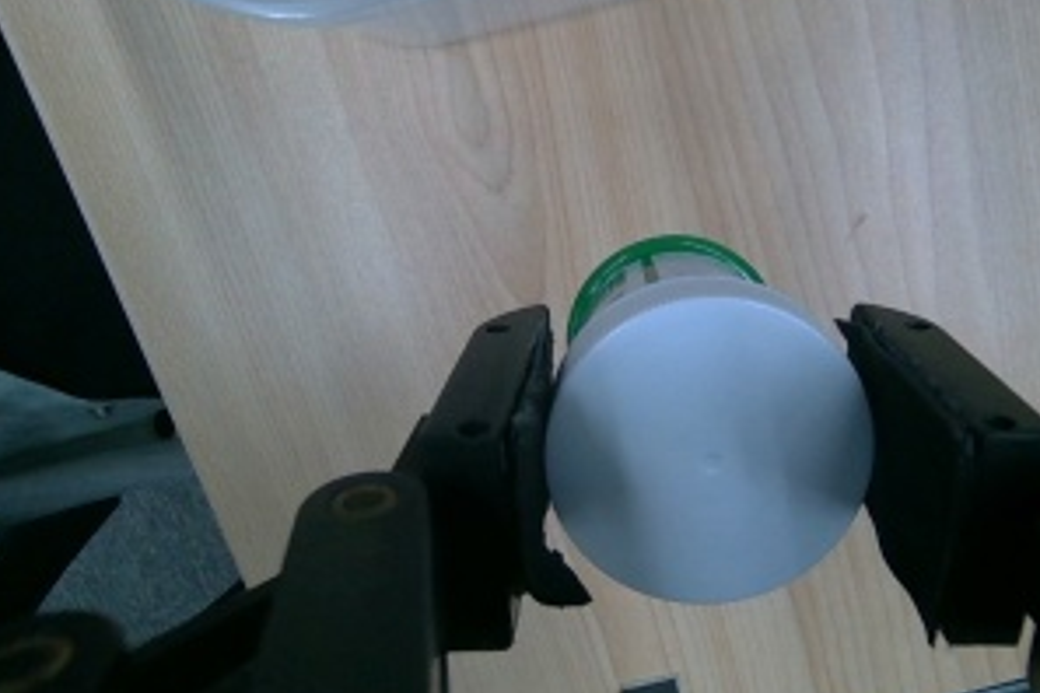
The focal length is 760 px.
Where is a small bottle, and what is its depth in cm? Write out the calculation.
Position in the image: (705, 449)
Edges: (567, 359), (850, 528)
Apparent size = √((850 − 567)² + (528 − 359)²) = 330 px
Real size ≈ 3.8 cm
Distance = focal length × real size / apparent size = 760 × 3.8 / 330 = 8.8 cm
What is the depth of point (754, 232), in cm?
23.1
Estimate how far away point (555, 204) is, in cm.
22.4
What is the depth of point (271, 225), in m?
0.22
